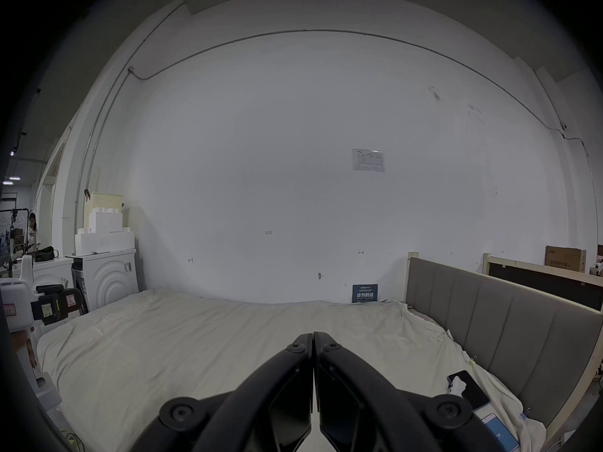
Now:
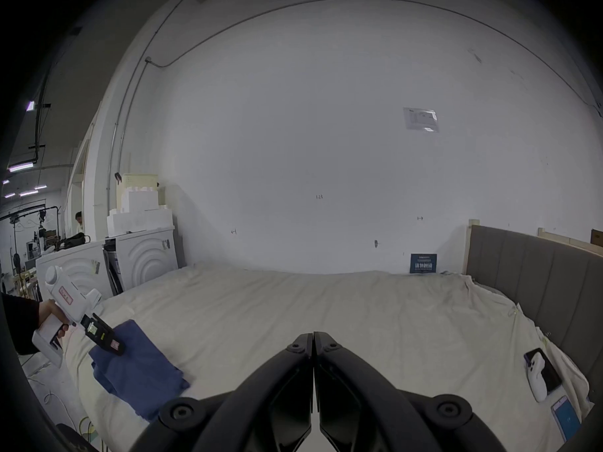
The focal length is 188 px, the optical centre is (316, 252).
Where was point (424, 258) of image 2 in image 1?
[365, 288]
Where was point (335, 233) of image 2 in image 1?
[282, 266]
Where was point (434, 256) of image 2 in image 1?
[375, 286]
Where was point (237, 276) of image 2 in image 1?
[193, 304]
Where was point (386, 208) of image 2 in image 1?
[329, 244]
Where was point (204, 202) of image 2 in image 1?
[165, 228]
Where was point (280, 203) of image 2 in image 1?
[234, 236]
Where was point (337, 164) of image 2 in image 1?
[286, 202]
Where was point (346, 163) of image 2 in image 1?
[294, 201]
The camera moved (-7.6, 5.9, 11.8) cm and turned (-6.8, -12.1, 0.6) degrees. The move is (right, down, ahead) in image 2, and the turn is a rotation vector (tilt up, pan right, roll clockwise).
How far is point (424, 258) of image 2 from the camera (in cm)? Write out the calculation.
Match in image 1: (365, 288)
Lens distortion: too large to triangulate
Depth by eye ≈ 103.2 cm
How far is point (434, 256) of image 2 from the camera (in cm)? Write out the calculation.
Match in image 1: (375, 286)
Lens distortion: too large to triangulate
Depth by eye ≈ 101.5 cm
